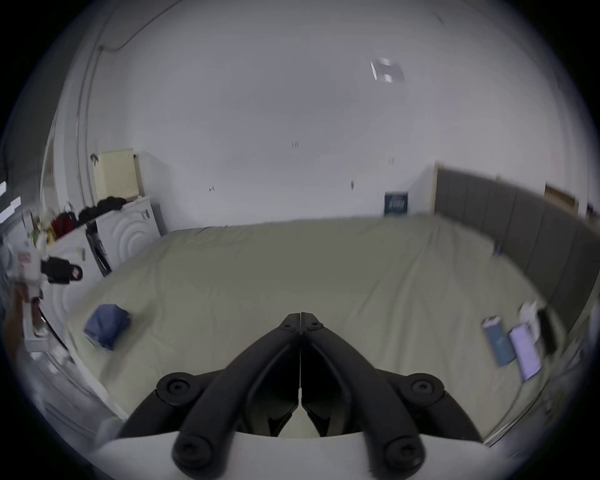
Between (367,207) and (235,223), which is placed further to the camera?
(235,223)

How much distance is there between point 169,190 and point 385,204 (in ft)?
5.608

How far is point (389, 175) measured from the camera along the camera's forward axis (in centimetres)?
103.5

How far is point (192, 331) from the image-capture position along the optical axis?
0.371 metres

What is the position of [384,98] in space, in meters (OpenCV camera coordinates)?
(0.551, -0.923, 0.827)

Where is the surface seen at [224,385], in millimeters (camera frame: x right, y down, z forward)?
(-26, 50, 44)

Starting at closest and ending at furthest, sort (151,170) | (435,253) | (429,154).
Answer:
(435,253)
(429,154)
(151,170)

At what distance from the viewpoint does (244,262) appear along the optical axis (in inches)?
26.97

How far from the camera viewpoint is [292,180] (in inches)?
43.92

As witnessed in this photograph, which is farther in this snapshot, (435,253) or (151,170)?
(151,170)

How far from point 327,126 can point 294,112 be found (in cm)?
22.5

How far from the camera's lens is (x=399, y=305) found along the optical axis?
1.326 feet

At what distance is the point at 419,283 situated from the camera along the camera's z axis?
46.0 centimetres

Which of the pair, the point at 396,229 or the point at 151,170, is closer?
the point at 396,229

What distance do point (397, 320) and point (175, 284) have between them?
0.742 m

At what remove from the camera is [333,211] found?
1.171 metres

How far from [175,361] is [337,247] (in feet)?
2.231

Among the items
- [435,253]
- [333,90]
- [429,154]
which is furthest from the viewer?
[429,154]

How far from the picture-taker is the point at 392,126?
2.951 ft

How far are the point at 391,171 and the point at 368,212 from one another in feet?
1.069

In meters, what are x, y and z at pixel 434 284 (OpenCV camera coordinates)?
(0.415, 0.138, 0.438)

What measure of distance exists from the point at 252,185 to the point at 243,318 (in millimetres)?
948

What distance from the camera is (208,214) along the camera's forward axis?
126.0 centimetres
